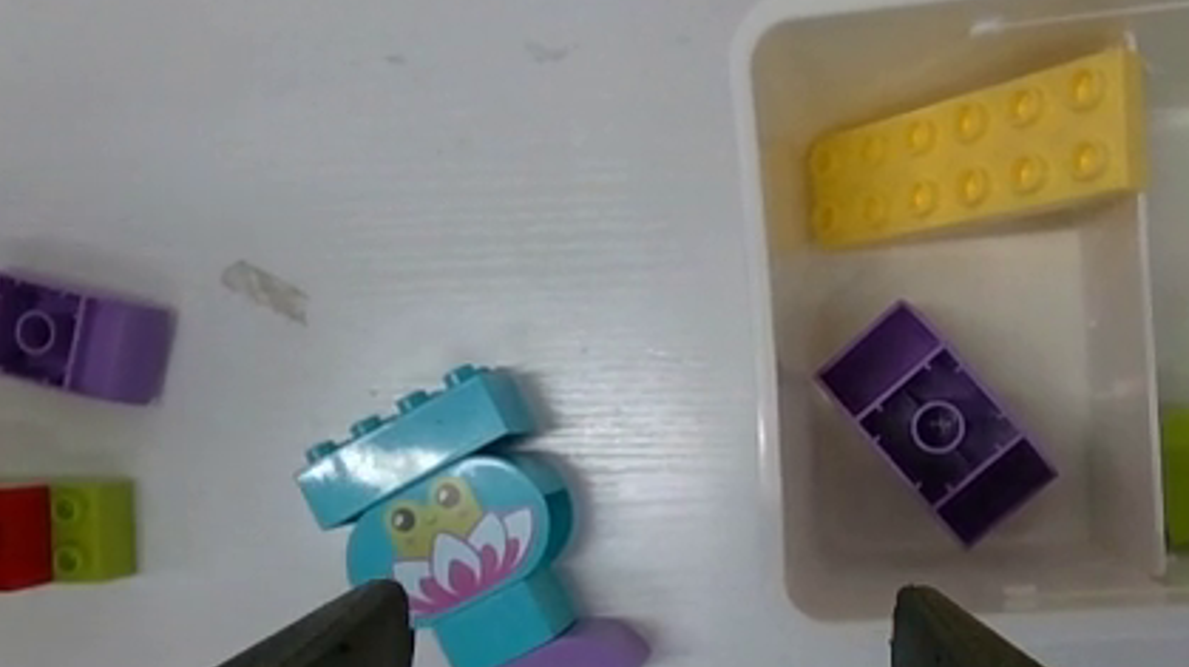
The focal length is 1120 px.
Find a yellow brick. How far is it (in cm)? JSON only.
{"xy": [1051, 137], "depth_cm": 26.0}
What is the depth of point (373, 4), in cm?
34.4
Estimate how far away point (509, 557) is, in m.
0.315
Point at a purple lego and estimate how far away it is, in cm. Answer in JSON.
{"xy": [906, 390], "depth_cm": 28.6}
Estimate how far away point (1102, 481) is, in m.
0.306
